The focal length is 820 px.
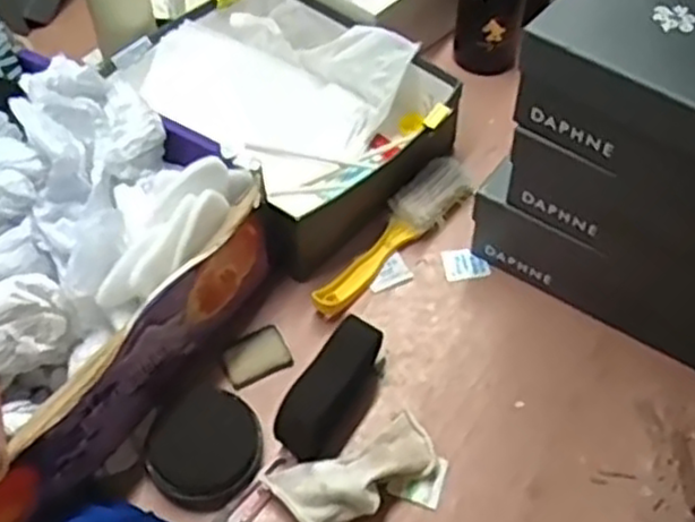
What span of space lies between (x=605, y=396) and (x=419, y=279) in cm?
20.7

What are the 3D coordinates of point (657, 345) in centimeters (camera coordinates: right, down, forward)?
(29.0, 7.9, 76.3)

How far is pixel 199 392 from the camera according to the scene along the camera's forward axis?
0.707 metres

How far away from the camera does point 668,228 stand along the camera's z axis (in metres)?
0.646

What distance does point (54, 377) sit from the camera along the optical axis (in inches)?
26.37

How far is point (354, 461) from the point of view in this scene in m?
0.679

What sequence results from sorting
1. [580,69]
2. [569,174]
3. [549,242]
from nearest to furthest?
[580,69], [569,174], [549,242]

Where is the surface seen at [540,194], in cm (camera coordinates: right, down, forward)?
(16.8, -5.8, 70.8)

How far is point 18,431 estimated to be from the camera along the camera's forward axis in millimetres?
573

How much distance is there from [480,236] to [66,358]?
0.389 meters

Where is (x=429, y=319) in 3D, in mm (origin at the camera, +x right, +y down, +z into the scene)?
(79, 56, 789)

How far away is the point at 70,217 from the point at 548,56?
15.67 inches

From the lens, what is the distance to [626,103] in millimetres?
576

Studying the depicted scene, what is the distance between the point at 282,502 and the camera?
67.4 centimetres

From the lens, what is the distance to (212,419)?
697 mm

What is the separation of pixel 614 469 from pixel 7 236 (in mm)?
527

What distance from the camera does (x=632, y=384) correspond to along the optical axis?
2.456ft

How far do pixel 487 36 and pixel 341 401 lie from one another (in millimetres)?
467

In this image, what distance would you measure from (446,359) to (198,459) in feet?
0.775

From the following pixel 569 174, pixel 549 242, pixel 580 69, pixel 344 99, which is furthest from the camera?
pixel 344 99

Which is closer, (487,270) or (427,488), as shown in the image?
(427,488)

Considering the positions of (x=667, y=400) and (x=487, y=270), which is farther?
(x=487, y=270)

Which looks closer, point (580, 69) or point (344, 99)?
point (580, 69)
